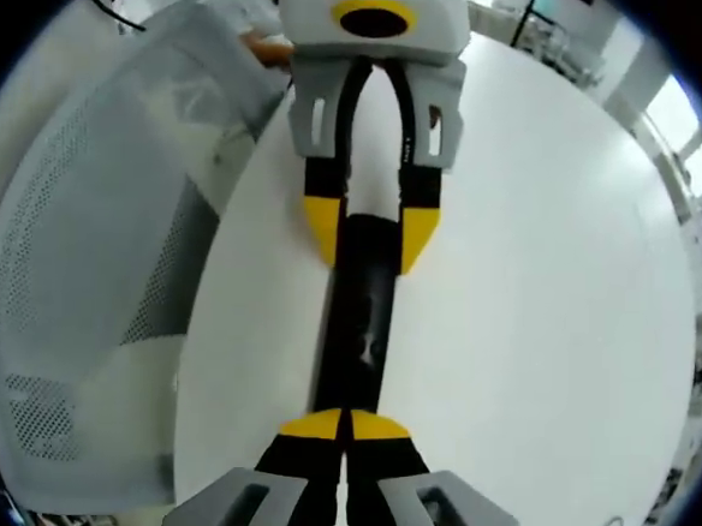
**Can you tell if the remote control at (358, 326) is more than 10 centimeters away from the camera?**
yes

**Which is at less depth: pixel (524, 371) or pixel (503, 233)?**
pixel (524, 371)

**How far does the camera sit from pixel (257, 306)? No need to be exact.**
16 centimeters

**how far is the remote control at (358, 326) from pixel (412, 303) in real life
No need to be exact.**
4 centimeters

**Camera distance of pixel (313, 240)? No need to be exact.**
17 centimeters

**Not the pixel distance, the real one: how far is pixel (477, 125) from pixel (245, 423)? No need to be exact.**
35 centimeters

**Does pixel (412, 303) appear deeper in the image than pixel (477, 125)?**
no

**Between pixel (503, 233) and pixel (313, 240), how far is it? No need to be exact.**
15 centimeters

